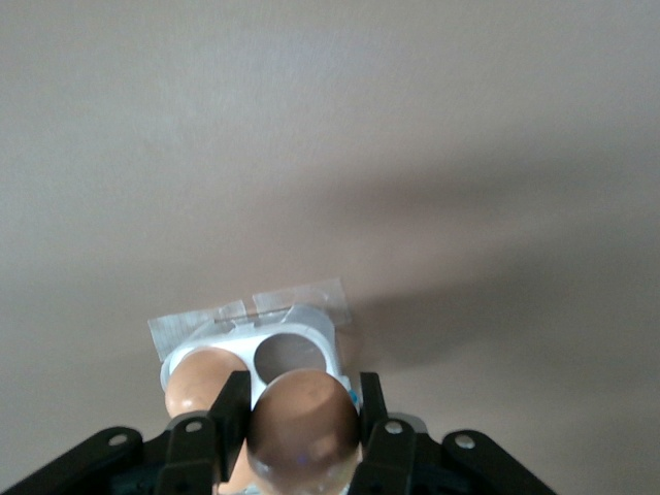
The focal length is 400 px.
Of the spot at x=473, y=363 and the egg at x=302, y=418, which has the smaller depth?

the egg at x=302, y=418

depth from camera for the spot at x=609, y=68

8.0 inches

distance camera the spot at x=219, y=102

8.8 inches

